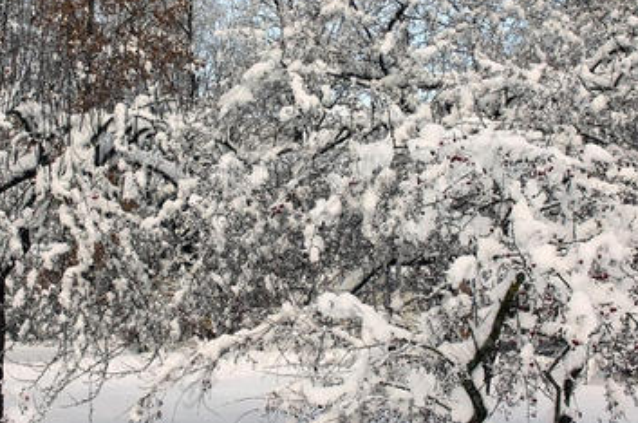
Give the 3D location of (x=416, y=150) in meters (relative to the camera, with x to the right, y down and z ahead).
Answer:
(0.62, -0.39, 5.23)

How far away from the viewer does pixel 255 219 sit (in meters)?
7.87

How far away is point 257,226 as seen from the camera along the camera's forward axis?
765 cm

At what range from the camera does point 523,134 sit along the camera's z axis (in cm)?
577

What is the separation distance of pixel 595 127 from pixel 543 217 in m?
2.63

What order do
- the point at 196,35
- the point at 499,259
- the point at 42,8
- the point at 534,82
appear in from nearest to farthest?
the point at 499,259
the point at 534,82
the point at 42,8
the point at 196,35

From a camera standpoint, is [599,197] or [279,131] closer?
[599,197]

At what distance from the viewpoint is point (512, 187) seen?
4.96m

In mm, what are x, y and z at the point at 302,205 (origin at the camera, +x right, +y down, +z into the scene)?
(-162, -65, 8088)

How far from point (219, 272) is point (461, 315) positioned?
11.2 ft

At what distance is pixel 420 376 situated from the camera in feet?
18.0

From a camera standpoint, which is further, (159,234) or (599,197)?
(159,234)

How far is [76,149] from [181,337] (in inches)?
92.4

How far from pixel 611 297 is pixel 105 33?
887cm

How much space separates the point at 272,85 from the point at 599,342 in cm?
418

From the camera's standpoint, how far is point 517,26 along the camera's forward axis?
28.6 feet

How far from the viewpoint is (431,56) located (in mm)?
7837

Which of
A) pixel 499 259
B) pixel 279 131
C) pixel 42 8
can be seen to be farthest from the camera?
pixel 42 8

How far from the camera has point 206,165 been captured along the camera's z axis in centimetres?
901

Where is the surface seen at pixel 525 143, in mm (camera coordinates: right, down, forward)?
(1213, -402, 4865)

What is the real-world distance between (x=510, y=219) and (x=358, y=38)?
13.3ft

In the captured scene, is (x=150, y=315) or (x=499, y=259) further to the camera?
(x=150, y=315)

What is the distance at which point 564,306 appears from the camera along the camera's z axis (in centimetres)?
480
